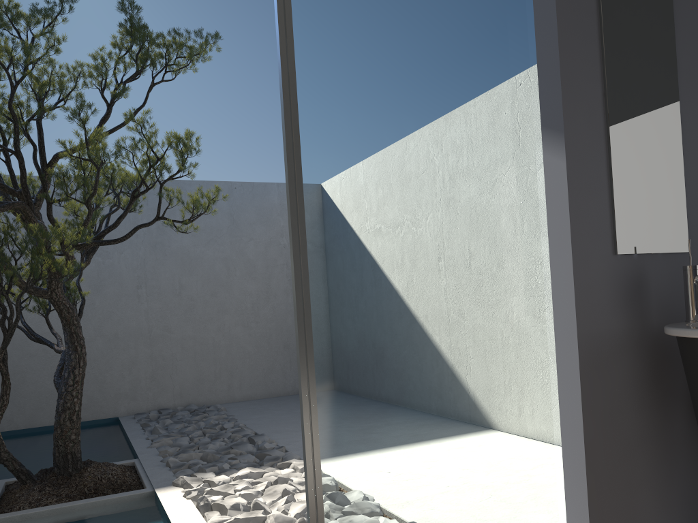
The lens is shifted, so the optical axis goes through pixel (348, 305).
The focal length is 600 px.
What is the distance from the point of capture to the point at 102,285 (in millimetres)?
6882

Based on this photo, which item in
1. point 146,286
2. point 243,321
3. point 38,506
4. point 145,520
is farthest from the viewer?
point 243,321

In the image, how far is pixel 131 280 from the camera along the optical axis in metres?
7.01

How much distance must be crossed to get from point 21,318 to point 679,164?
170 inches

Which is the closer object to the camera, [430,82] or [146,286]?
[430,82]

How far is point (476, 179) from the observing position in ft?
6.27

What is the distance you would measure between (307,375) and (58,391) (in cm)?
304

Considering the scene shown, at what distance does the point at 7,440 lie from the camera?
6.14 meters

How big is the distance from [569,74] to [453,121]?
0.42 metres

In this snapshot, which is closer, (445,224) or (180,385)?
(445,224)

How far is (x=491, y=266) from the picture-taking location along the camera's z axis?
192 centimetres

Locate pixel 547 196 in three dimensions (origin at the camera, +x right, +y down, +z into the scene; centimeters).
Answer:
(66, -36, 200)

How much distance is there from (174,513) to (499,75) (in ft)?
9.22

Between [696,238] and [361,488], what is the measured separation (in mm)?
1502

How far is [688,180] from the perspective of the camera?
2.16m

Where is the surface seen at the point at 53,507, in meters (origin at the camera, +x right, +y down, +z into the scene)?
(-1.80, 1.23, 3.67)

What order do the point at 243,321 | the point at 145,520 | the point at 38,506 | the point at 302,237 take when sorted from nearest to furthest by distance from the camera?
the point at 302,237 → the point at 145,520 → the point at 38,506 → the point at 243,321

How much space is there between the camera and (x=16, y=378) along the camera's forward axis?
6.49 meters

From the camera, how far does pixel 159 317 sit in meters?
7.13

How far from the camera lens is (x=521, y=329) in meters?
1.97

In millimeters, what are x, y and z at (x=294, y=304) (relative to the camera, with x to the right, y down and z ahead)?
(-148, -1, 1642)

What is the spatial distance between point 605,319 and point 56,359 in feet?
20.5

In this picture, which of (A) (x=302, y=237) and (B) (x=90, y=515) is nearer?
(A) (x=302, y=237)
